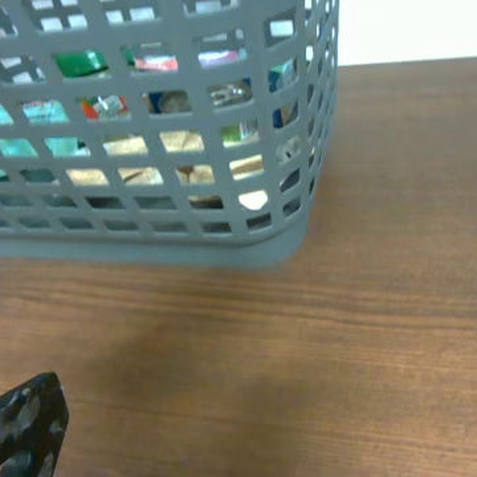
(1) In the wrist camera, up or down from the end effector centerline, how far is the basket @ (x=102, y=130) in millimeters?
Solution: Up 28 mm
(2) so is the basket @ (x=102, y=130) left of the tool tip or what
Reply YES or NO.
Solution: YES
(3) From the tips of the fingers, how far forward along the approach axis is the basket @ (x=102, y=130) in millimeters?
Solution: About 159 mm
